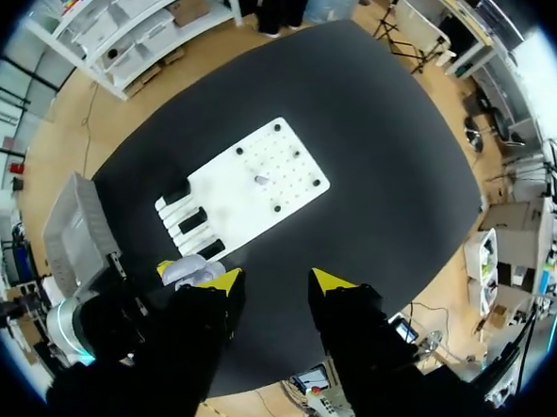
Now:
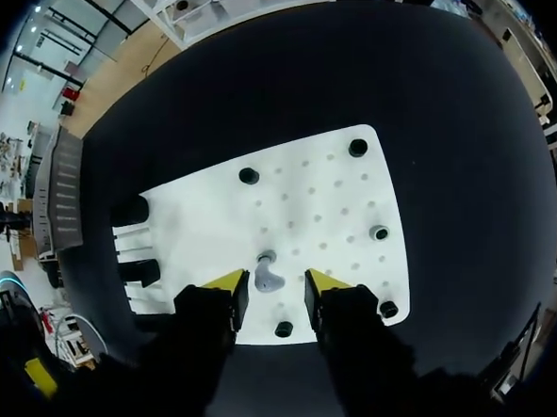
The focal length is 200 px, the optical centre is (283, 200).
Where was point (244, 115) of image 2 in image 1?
[226, 128]
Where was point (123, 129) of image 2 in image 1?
[143, 156]
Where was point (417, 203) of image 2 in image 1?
[311, 140]
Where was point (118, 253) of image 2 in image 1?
[167, 230]
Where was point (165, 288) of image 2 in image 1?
[210, 225]
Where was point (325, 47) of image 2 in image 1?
[253, 85]
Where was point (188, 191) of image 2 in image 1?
[212, 168]
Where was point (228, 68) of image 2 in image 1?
[207, 107]
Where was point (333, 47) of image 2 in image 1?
[256, 84]
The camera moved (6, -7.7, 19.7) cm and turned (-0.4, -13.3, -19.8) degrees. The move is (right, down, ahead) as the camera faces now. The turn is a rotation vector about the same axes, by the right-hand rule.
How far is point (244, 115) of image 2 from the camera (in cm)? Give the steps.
Same point in image 1: (226, 128)
Lens distortion: too large to triangulate
Depth ≈ 16.1 cm
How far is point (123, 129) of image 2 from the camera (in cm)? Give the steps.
Same point in image 1: (143, 156)
Lens distortion: too large to triangulate
Depth ≈ 20.1 cm
